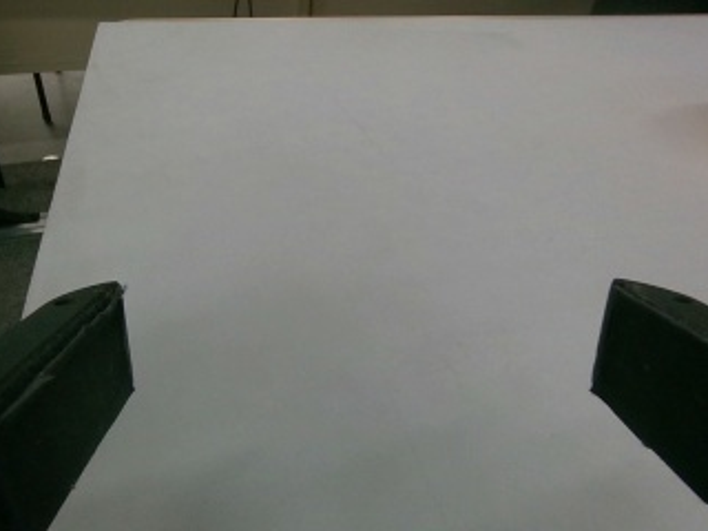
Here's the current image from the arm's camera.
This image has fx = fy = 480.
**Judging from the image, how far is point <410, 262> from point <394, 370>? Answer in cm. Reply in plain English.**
As the crow flies, point <410, 262> to point <394, 370> is 5.2 centimetres.

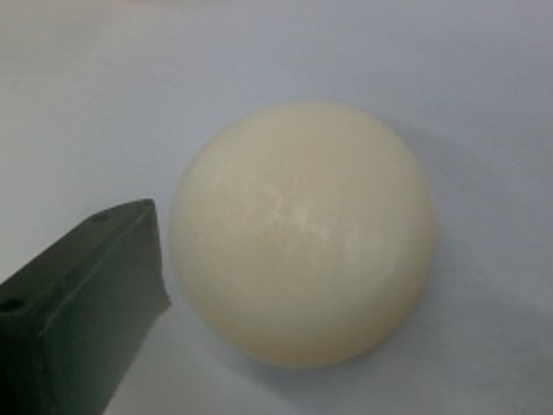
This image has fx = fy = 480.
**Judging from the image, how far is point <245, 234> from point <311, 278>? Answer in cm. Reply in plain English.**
As the crow flies, point <245, 234> to point <311, 278> is 1.9 centimetres.

